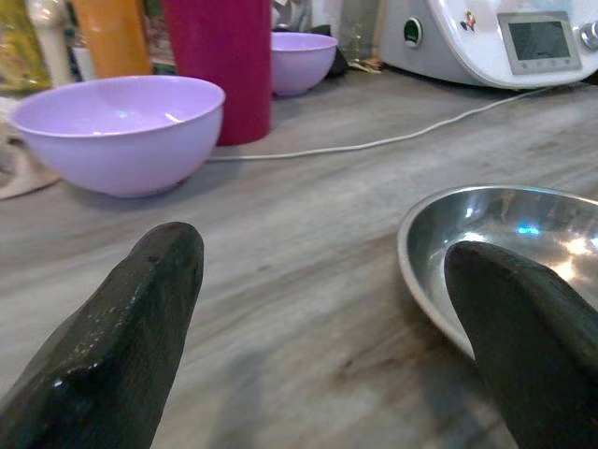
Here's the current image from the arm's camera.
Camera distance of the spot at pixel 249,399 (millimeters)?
150 millimeters.
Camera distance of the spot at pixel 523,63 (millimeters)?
486 millimeters.
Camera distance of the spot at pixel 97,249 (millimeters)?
230 millimeters.
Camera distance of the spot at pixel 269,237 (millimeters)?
241 millimeters.
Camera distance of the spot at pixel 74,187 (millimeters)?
293 millimeters.
